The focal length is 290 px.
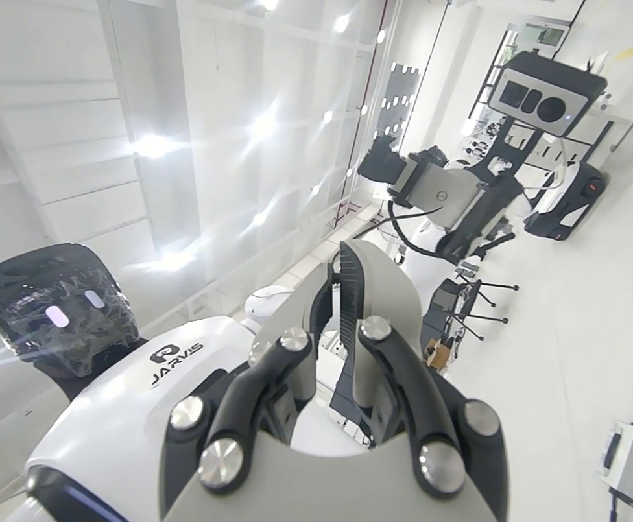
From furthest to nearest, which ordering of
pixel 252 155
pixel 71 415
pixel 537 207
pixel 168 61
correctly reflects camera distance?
pixel 252 155 > pixel 168 61 > pixel 537 207 > pixel 71 415

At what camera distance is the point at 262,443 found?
0.063 meters

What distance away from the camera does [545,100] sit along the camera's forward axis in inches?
7.59

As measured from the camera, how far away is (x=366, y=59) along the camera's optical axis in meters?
7.064

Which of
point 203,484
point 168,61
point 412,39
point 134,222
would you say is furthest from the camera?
point 412,39

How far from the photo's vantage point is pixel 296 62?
5531mm

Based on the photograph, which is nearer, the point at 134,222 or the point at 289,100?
the point at 134,222

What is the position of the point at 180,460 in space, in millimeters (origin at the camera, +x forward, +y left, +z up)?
(63, 28, -42)

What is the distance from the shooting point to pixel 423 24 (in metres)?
6.897

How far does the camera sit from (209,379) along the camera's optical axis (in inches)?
15.02

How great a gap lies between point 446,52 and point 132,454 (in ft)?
29.368

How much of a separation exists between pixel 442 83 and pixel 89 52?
699.1 cm

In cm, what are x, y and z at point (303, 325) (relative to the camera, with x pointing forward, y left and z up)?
(9.6, 0.4, -2.1)

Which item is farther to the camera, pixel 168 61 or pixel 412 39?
pixel 412 39

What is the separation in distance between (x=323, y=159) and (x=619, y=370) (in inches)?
272.67

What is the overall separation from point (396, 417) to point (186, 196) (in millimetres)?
5557

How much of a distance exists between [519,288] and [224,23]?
211.77 inches

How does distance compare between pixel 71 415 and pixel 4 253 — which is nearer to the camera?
pixel 71 415

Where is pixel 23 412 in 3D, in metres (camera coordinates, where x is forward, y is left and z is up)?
(4.513, 4.247, -2.210)

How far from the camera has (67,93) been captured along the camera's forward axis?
3563mm

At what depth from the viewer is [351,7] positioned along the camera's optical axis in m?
5.998

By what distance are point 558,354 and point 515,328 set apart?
2.738ft

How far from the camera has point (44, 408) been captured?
185.84 inches
